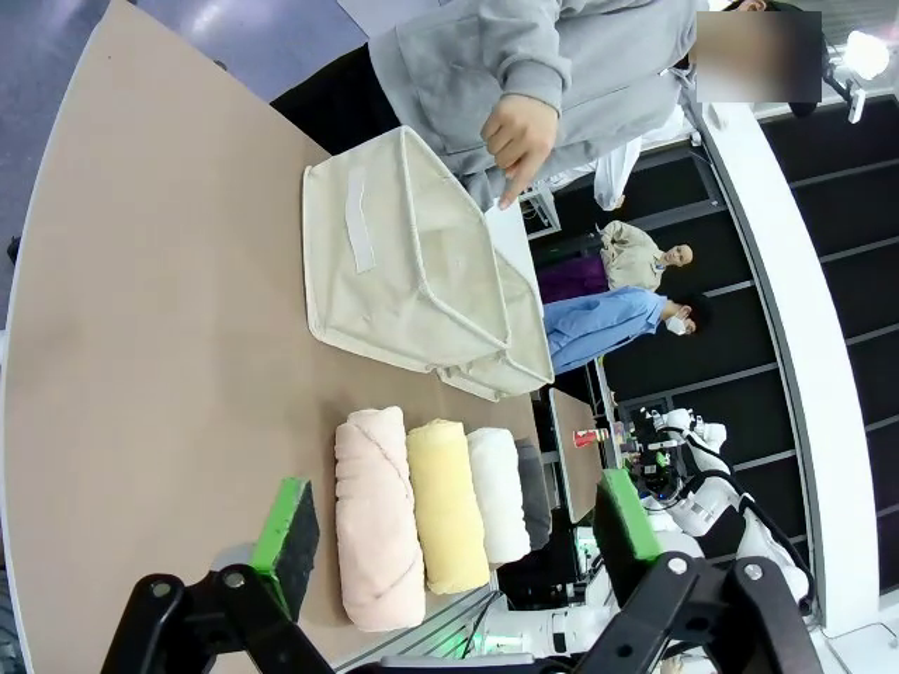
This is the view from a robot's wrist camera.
Operator: Distance of the pale pink towel at (382, 567) from the lens? A rough figure will do.
Robot: Roughly 42 cm.
Operator: Hey, how wide's the pale pink towel at (382, 567)? A rough figure will do.
Robot: 7 cm wide.
Operator: What is the depth value of the yellow towel at (447, 516)? A rough figure will do.
Robot: It's about 58 cm away.
